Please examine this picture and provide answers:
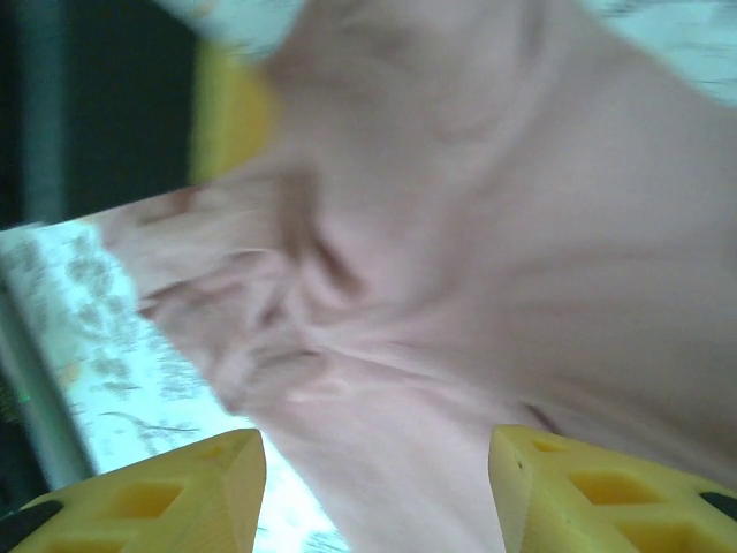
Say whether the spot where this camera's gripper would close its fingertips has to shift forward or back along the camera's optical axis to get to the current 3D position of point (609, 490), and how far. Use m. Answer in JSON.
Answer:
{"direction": "back", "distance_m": 0.021}

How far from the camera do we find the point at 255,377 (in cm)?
21.9

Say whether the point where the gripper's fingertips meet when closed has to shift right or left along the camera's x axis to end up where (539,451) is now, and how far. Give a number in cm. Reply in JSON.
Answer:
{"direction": "right", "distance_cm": 2.9}

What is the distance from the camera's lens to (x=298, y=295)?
8.74 inches

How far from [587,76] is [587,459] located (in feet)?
0.62

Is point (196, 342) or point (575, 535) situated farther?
point (196, 342)

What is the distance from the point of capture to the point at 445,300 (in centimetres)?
20.1

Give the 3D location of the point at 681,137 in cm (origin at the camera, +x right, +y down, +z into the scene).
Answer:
(13.1, -5.8, 18.8)

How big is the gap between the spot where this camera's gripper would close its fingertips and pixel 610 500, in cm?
4.3

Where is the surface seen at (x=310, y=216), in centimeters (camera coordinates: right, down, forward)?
(-3.1, -3.0, 22.7)

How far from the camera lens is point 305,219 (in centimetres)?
22.8

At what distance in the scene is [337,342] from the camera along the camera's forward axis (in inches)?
8.34

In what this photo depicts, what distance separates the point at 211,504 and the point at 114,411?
209mm

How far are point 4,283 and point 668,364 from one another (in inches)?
14.50

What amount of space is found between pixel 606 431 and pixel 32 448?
29.3cm

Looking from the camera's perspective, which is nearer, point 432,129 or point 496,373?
point 496,373

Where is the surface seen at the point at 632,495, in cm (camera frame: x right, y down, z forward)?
(4.1, 3.5, 7.0)

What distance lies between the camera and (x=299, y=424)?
8.21 inches

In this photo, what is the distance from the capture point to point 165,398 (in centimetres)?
23.0

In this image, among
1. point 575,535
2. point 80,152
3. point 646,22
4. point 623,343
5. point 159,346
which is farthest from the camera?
point 159,346

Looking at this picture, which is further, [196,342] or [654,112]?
[196,342]

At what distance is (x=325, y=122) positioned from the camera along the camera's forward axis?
0.24 meters

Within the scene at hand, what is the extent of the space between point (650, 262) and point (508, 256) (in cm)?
5.6

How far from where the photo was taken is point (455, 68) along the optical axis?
225 mm

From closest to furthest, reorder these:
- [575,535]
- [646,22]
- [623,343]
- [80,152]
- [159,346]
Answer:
[575,535], [80,152], [623,343], [646,22], [159,346]

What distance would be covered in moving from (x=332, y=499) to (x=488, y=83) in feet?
0.68

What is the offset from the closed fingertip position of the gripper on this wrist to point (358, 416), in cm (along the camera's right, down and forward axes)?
(-0.7, 2.7, 10.8)
